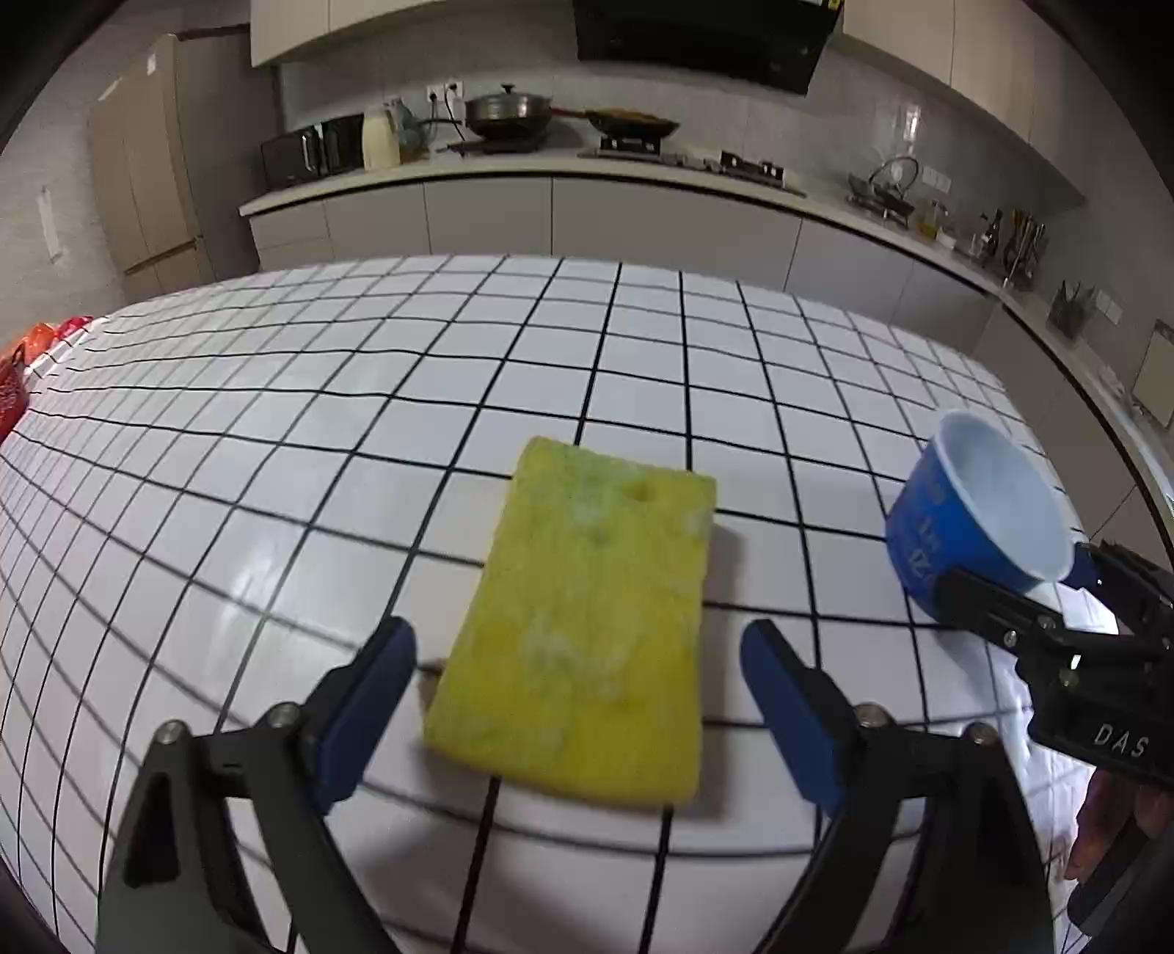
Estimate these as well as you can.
Q1. How far does the camera sit from the white checked tablecloth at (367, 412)? Report lengths in inches. Reply in plain English.
A1. The range from the camera to the white checked tablecloth is 7.8 inches.

Q2. How far does the camera sit from the yellow sponge? Report lengths in inches. Reply in plain English.
A2. The range from the camera to the yellow sponge is 4.4 inches.

Q3. How far does the camera sit from the kitchen counter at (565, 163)? Report lengths in inches. Reply in plain English.
A3. The range from the camera to the kitchen counter is 41.2 inches.

Q4. Not the length, the width: how wide is the yellow sponge? Report lengths in inches. Reply in plain English.
A4. The real-world width of the yellow sponge is close to 2.4 inches.

